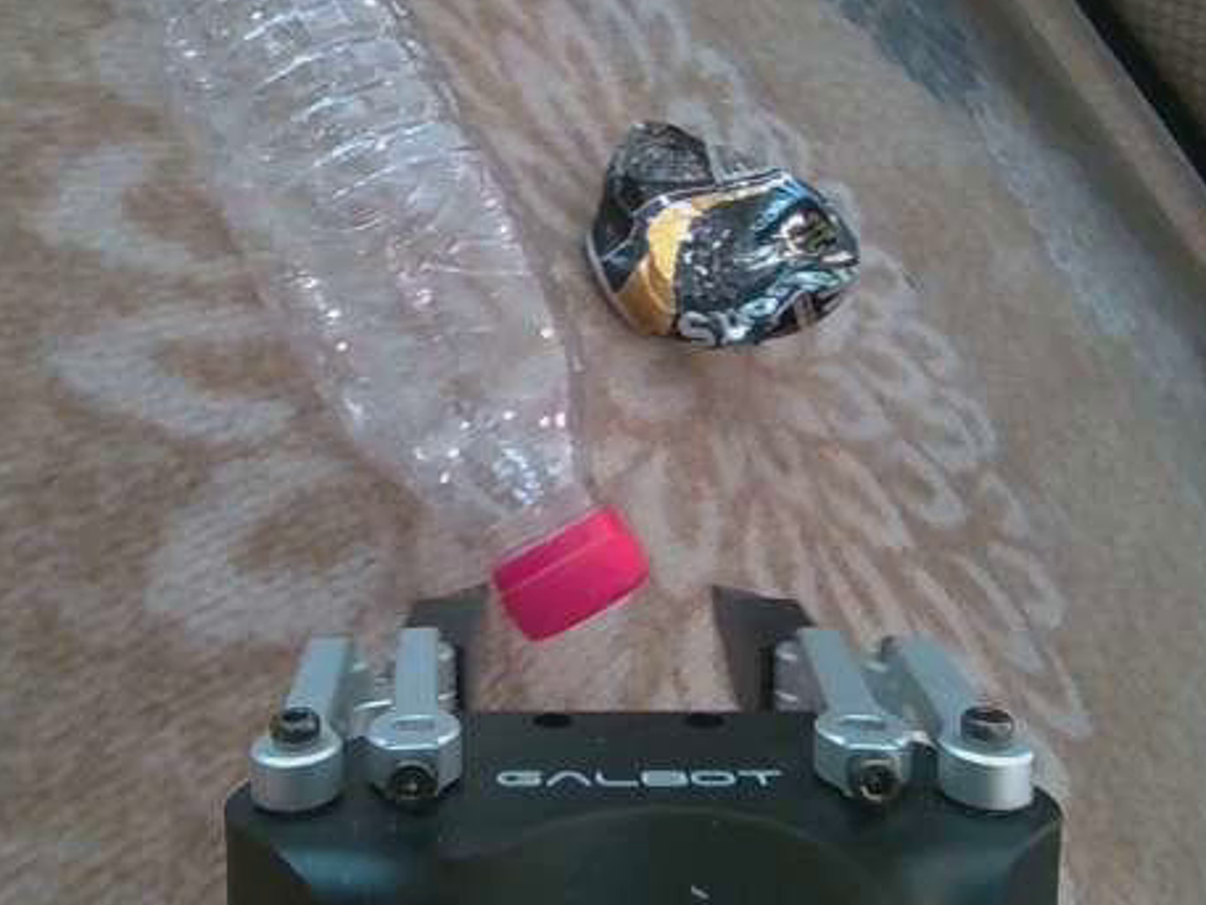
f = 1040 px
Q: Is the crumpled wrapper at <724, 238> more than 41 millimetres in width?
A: yes
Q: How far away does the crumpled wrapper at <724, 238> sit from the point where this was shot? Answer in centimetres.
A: The camera is 34.8 centimetres from the crumpled wrapper at <724, 238>.
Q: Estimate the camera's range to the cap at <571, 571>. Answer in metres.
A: About 0.202 metres.
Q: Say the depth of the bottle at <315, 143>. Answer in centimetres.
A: 21.4 centimetres from the camera.
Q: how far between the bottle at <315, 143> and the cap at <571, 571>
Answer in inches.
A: About 4.0 inches apart.
